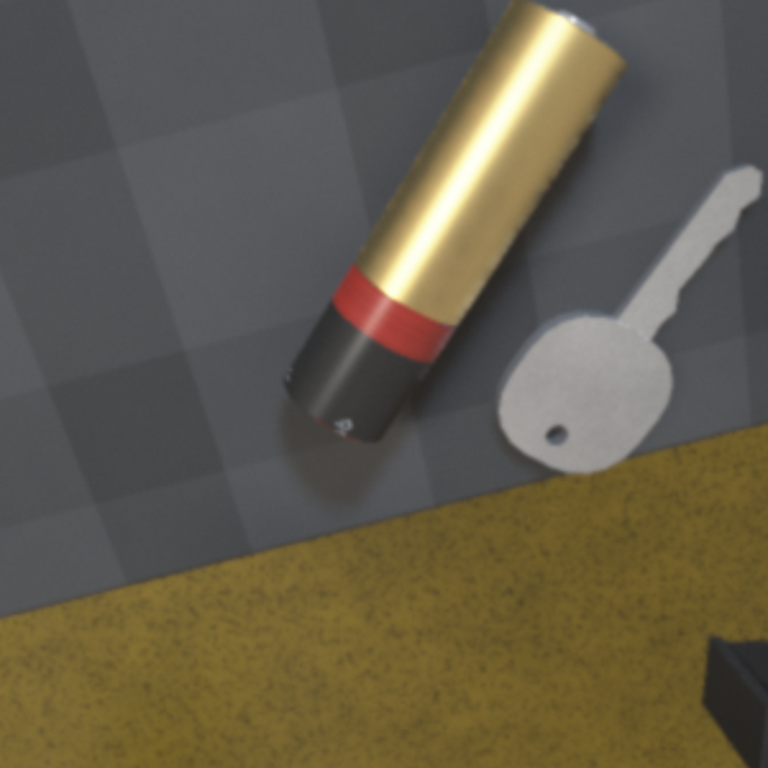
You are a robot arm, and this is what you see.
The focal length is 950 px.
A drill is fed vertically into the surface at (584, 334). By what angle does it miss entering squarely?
0 degrees.
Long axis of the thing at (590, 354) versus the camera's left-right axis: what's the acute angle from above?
57 degrees.
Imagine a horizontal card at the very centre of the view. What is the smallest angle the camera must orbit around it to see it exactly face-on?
26 degrees.
